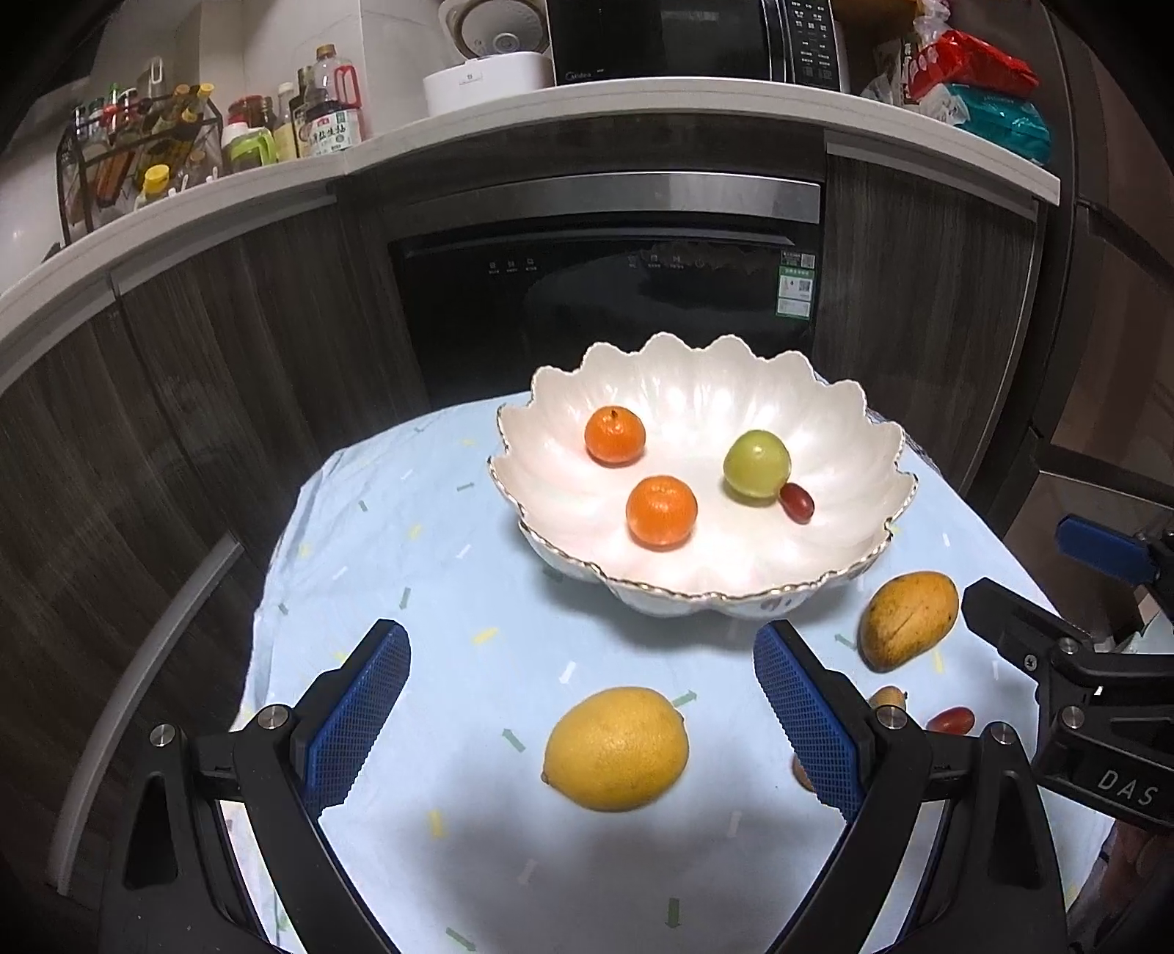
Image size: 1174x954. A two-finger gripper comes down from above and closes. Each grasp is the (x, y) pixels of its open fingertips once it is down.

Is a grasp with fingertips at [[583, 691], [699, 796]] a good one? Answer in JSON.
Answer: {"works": true}

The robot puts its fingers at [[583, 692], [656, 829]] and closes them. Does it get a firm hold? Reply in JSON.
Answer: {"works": true}

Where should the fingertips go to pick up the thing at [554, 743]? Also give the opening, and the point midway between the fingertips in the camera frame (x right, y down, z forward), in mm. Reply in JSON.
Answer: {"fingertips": [[524, 756], [708, 752]], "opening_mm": 84, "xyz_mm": [15, 116, 179]}

